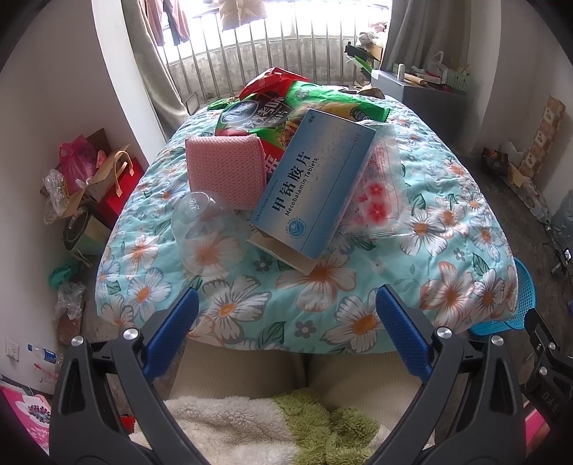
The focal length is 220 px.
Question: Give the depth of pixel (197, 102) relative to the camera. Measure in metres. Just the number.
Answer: 1.940

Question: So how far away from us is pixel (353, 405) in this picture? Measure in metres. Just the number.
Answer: 0.158

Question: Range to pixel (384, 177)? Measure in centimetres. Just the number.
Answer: 21.6

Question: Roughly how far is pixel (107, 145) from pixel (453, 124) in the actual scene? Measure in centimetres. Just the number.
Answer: 212.4

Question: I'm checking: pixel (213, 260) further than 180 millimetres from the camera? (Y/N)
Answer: Y

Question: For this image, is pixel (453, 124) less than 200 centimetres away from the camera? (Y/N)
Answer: Y

